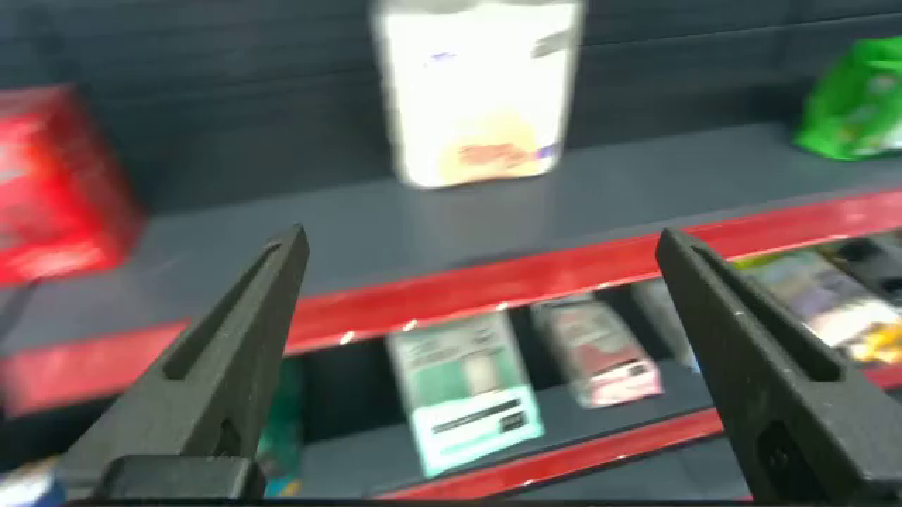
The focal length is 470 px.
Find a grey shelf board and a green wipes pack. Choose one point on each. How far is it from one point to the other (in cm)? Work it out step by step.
Grey shelf board: at (392, 233), depth: about 39.9 cm
Green wipes pack: at (468, 395), depth: about 65.9 cm
Gap in the image plane: about 22.7 cm
Depth gap = 65.9 - 39.9 = 26.0 cm
Distance = sqrt(gap in the image plane^2 + depth gap^2) = sqrt(22.7^2 + 26.0^2) = 34.5 cm
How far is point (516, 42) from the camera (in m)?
0.367
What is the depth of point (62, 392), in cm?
34.8
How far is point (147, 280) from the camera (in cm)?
36.8
